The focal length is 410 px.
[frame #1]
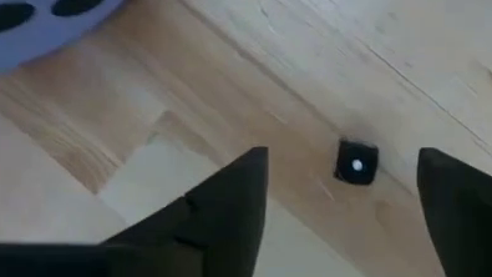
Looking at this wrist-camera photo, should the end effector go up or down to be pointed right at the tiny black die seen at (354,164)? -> down
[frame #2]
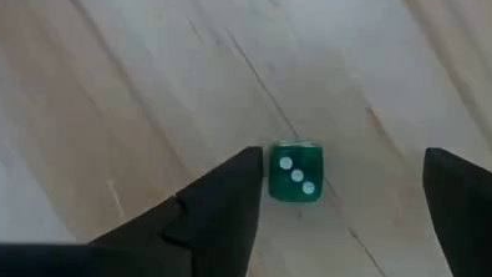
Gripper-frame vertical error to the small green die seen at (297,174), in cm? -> 0.2 down
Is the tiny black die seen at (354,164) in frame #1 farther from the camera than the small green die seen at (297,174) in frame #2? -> yes
